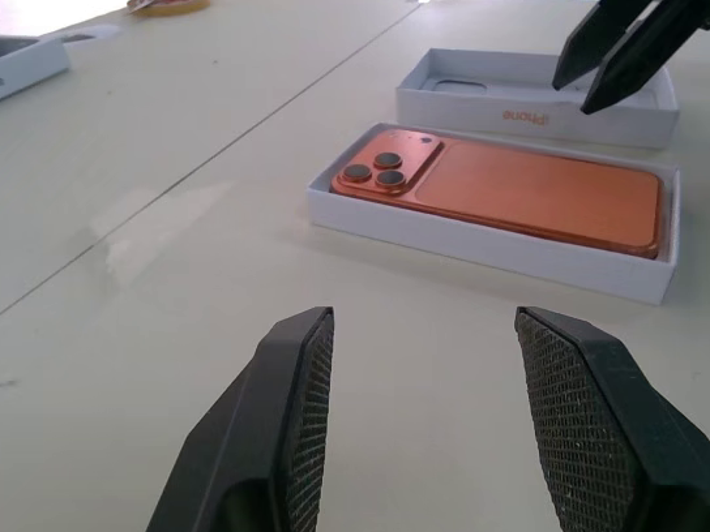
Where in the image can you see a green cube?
Not found
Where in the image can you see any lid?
(534,115)
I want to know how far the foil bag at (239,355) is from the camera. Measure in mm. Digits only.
Not in view
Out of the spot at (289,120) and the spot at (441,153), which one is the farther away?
spot at (289,120)
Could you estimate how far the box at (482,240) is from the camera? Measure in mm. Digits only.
234
